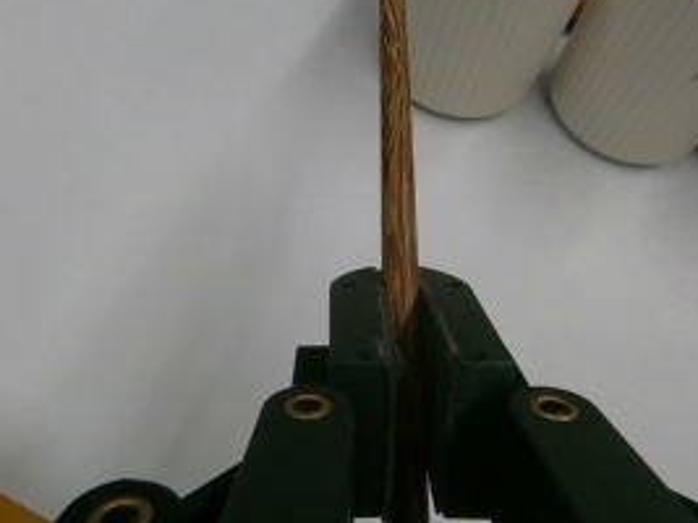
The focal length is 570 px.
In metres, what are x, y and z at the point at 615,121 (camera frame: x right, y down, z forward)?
(0.130, -0.068, 0.279)

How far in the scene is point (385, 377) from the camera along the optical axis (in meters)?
0.079

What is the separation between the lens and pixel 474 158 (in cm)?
29.1

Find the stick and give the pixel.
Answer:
(393,132)

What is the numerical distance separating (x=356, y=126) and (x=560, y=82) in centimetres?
11.0

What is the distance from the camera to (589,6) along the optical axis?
270 millimetres

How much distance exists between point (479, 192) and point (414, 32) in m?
0.081

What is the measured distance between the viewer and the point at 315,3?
333 millimetres

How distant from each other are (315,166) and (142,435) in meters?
0.144

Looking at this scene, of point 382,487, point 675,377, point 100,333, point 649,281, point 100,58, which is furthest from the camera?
point 100,58

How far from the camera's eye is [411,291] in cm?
10.4

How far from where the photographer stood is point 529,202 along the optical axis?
11.07 inches

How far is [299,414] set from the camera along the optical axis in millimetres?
70

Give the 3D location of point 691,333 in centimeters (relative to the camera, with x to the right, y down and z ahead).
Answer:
(15.6, 3.3, 25.7)

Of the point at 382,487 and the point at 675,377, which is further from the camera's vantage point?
the point at 675,377

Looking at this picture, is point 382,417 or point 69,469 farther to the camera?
point 69,469

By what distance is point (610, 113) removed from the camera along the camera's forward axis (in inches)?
10.95

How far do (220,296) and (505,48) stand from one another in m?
0.168
